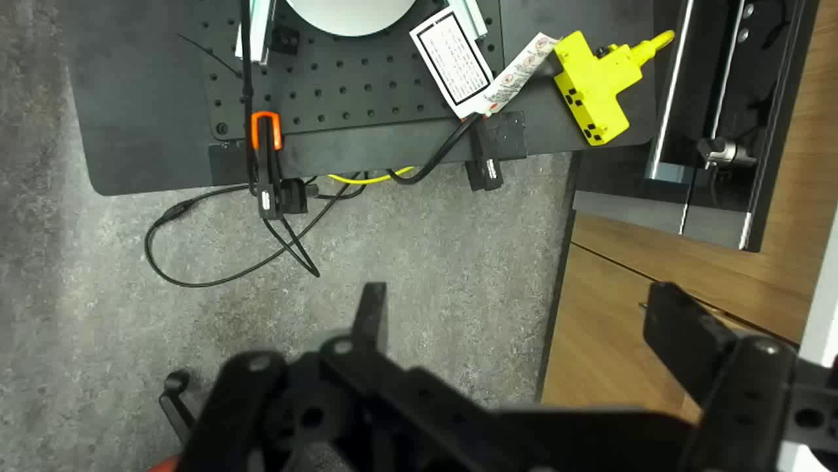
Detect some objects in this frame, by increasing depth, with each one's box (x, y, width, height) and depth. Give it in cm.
- white paper tag: [471, 33, 89, 82]; 41.3 cm
- yellow plastic tool: [555, 30, 119, 116]; 46.2 cm
- black clamp: [269, 24, 32, 32]; 47.5 cm
- white paper tag: [410, 7, 82, 111]; 47.9 cm
- black perforated metal plate: [194, 0, 310, 140]; 49.5 cm
- black clamp: [465, 112, 62, 79]; 49.5 cm
- orange and black clamp: [250, 111, 58, 109]; 49.6 cm
- wooden cabinet: [542, 1, 296, 420]; 93.6 cm

